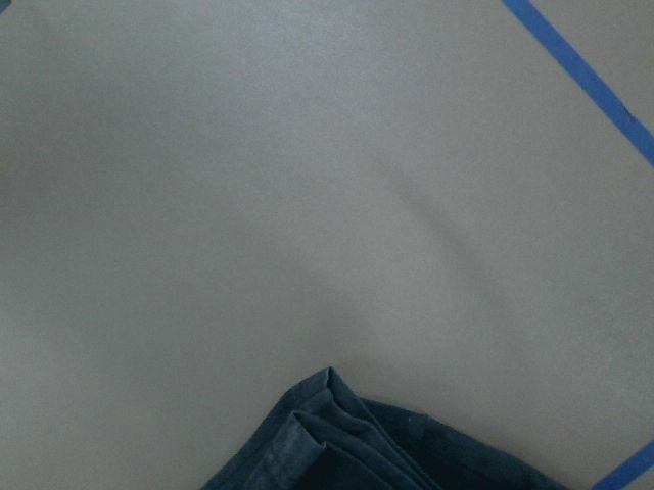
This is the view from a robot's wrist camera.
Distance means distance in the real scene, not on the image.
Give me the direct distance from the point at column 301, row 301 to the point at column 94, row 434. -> 130 millimetres
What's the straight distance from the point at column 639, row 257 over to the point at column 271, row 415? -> 196 millimetres
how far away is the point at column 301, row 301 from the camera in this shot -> 240 millimetres
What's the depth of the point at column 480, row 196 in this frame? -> 236 millimetres
